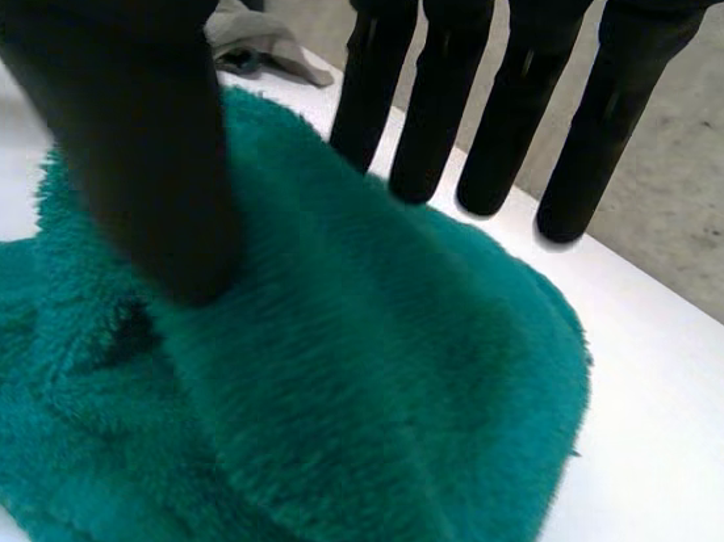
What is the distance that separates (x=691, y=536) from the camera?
0.23 m

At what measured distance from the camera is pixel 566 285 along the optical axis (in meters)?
0.42

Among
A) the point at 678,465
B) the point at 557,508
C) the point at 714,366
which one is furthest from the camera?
the point at 714,366

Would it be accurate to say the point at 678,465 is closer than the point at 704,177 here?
Yes

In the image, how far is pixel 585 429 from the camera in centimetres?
25.8

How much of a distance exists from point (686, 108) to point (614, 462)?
46.1 cm

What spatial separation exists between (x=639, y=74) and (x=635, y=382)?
0.26 metres

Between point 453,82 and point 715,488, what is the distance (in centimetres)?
25.7

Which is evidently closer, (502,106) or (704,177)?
(502,106)

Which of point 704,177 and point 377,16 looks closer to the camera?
point 377,16

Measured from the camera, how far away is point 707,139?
1.757 feet

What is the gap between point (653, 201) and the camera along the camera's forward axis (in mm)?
576

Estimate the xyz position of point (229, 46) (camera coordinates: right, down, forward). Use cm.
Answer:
(-12.8, -21.7, 50.1)

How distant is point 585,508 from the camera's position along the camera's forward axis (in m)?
0.21

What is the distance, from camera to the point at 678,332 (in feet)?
1.48

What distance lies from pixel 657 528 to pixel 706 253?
0.44 meters

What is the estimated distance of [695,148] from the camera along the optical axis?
1.783ft

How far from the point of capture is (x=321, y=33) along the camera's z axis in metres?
0.82

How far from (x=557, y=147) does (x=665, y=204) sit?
14.2 centimetres

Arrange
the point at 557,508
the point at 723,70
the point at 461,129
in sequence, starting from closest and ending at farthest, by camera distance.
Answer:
the point at 557,508
the point at 723,70
the point at 461,129

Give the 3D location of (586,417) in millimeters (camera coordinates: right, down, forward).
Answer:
(119, 78, 268)

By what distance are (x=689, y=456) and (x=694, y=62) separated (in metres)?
0.44

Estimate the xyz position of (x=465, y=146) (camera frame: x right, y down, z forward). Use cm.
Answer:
(14.2, -17.1, 70.4)
